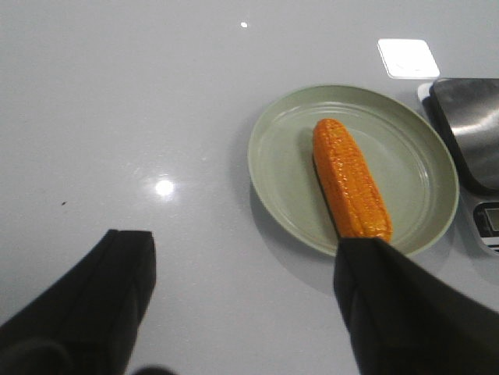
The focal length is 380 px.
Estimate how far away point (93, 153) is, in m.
0.364
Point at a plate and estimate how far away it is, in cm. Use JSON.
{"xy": [408, 158], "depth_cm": 38.7}
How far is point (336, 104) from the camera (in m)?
0.413
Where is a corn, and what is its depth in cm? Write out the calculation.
Pixel: (352, 195)
Edges: (323, 192), (370, 174)
Apparent span = √((370 − 323)² + (192 − 174)²) = 50 px
True span ≈ 4.3 cm
Depth = focal length × true span / apparent span = 380 × 4.3 / 50 = 32.7 cm
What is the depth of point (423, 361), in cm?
7.5
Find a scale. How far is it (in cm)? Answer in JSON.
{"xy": [461, 105], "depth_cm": 39.3}
